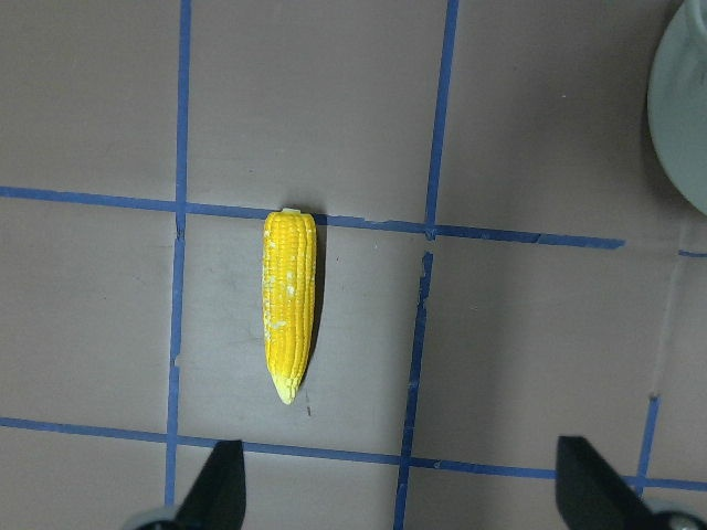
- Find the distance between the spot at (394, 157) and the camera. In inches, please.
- 18.7 inches
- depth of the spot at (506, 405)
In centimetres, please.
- 51.0 centimetres
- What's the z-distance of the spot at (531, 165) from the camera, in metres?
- 0.472 metres
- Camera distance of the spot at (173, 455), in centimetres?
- 52.8 centimetres
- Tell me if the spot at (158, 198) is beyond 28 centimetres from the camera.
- Yes
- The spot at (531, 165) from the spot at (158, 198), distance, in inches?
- 13.9 inches
